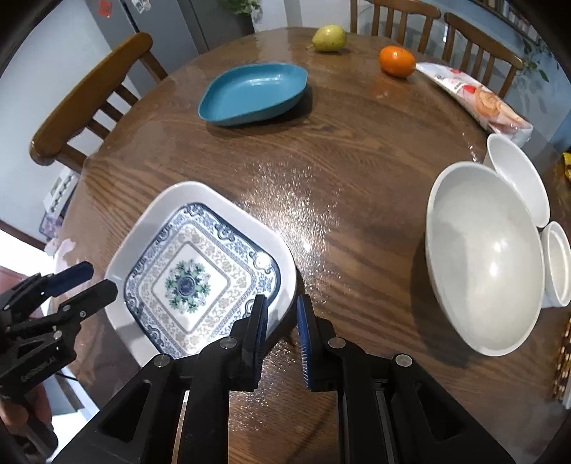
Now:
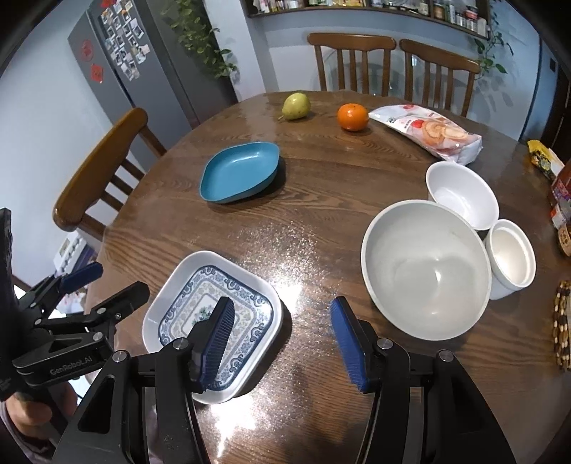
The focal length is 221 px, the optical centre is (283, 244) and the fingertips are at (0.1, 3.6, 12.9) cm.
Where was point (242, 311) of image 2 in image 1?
[235, 273]
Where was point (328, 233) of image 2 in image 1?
[365, 181]
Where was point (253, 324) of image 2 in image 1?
[249, 294]
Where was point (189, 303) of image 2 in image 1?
[164, 254]
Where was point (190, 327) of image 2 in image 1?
[163, 287]
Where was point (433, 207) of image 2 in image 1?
[499, 182]
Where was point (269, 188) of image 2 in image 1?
[289, 113]
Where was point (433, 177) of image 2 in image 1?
[493, 149]
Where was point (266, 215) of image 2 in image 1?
[282, 145]
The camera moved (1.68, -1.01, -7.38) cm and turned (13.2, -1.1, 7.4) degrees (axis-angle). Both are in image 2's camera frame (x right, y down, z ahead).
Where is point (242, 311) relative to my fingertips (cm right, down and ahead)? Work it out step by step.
Same point in image 1: (235, 273)
Lens distortion: too large to triangulate
Estimated depth ≈ 22.4 cm
Right of the camera ≈ -4.4 cm
Down from the camera ≈ 7.1 cm
Offset = (right, down, depth) - fingertips = (-4.4, 7.1, 22.4) - (0.1, 3.6, 12.9) = (-4.5, 3.5, 9.5) cm
Is that point where the fingertips would close? no
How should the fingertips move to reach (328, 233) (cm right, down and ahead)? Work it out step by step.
Same point in image 1: (365, 181)
Lens distortion: too large to triangulate
Estimated depth ≈ 26.4 cm
Right of the camera = (x - centre x) · depth / focal length = (328 - 283) · 26.4 / 221 = 5.4 cm
Down from the camera = (y - centre y) · depth / focal length = (233 - 244) · 26.4 / 221 = -1.3 cm
Offset = (right, down, depth) - fingertips = (5.4, -1.3, 26.4) - (0.1, 3.6, 12.9) = (5.3, -4.9, 13.5) cm
Is that point where the fingertips would close? no
